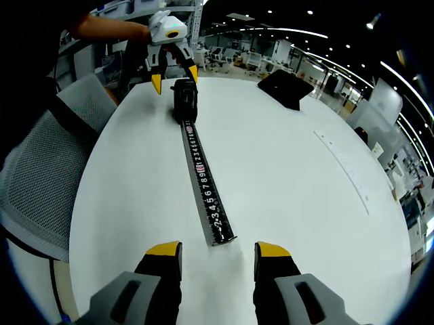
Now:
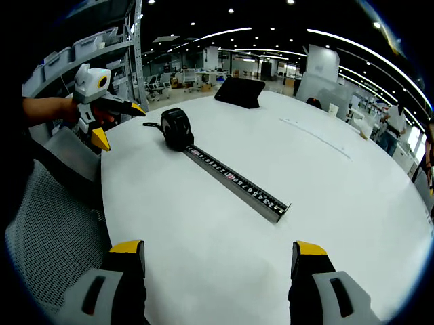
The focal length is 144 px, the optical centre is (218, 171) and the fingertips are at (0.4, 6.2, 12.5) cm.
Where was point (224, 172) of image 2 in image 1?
[197, 161]
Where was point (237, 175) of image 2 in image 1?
[208, 169]
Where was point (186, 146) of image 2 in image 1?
[186, 120]
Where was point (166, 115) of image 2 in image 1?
[178, 83]
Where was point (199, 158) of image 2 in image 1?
[187, 136]
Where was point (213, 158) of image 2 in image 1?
[199, 142]
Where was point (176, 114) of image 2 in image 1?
[190, 85]
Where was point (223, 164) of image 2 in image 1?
[203, 152]
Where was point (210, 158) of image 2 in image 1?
[197, 140]
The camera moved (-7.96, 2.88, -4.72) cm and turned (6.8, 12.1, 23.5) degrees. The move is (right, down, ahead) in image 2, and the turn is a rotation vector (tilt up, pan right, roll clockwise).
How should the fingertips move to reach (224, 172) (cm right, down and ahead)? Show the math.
Match in image 1: (197, 161)
Lens distortion: small
Without the rotation = (197, 161) rotated by (-6.8, -12.1, -23.5) degrees = (166, 194)
Shift in x = 166 − 224 = -58 px
Pixels from centre = 166 − 218 = -52 px
Depth = (focal length × move right − pixels from centre × move ahead) ÷ shift = (144 × (-7.96) − (-52) × (-4.72)) ÷ (-58) = (-1146.24 − 245.44) ÷ (-58) = -1391.68 ÷ (-58) = 24.0 cm
Right of the camera = (x − centre x) × depth ÷ focal length = (224 − 218) × 24.0 ÷ 144 = 1.0 cm
Down from the camera = (y − centre y) × depth ÷ focal length = (172 − 171) × 24.0 ÷ 144 = 0.2 cm
From the fingertips = (right, down, depth) − fingertips = (1.0, 0.2, 24.0) − (0.4, 6.2, 12.5) = (0.6, -6.0, 11.5) cm
Would closing now pinch that exact spot? no
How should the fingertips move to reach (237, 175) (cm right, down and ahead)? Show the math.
Match in image 1: (208, 169)
Lens distortion: small
Without the rotation = (208, 169) rotated by (-6.8, -12.1, -23.5) degrees = (181, 197)
Shift in x = 181 − 237 = -56 px
Pixels from centre = 181 − 218 = -37 px
Depth = (focal length × move right − pixels from centre × move ahead) ÷ shift = (144 × (-7.96) − (-37) × (-4.72)) ÷ (-56) = (-1146.24 − 174.64) ÷ (-56) = -1320.88 ÷ (-56) = 23.6 cm
Right of the camera ≈ 3.1 cm
Down from the camera ≈ 0.5 cm
From the fingertips = (right, down, depth) − fingertips = (3.1, 0.5, 23.6) − (0.4, 6.2, 12.5) = (2.7, -5.7, 11.1) cm
Would closing now pinch that exact spot? no
